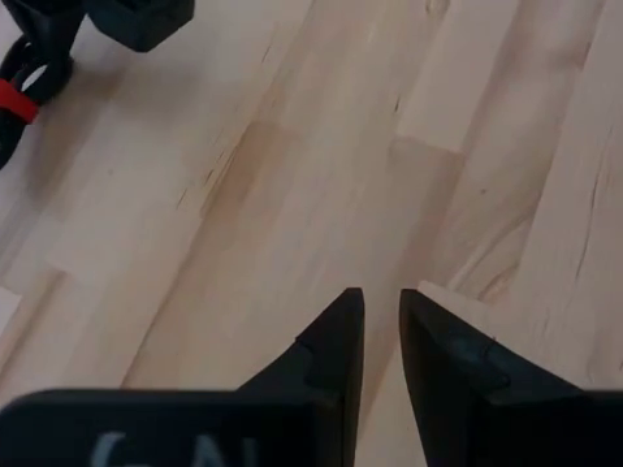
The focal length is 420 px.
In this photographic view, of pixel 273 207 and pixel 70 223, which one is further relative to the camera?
pixel 70 223

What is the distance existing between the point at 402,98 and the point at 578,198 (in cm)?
12.1

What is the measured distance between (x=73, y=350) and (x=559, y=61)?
1.149 feet

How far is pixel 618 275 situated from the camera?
211mm

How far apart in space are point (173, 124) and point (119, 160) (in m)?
0.045

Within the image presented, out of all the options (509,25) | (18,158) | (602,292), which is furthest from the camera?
(18,158)

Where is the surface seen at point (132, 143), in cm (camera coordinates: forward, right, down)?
(30.1, -12.3, -6.2)

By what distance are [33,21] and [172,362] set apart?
236 mm

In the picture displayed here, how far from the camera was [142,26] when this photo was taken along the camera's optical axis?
0.749 feet

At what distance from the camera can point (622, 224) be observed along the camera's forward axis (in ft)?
0.711

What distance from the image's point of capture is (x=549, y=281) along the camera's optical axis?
0.715ft

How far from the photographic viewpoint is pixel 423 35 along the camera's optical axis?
274mm

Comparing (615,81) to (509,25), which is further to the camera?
(509,25)

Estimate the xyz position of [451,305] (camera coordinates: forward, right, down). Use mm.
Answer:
(226, 78, 40)

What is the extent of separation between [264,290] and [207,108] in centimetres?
13.4

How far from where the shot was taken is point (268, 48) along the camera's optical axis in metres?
0.298

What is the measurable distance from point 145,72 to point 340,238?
193 mm

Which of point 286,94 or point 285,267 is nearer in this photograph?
point 285,267

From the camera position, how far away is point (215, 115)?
0.959 ft

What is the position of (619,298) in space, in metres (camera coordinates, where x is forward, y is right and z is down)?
(0.208, 0.163, 0.034)

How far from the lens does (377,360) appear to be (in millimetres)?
228

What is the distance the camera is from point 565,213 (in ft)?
0.738

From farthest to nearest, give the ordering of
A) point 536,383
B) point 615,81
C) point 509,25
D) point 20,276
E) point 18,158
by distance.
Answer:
point 18,158 > point 20,276 > point 509,25 > point 615,81 > point 536,383
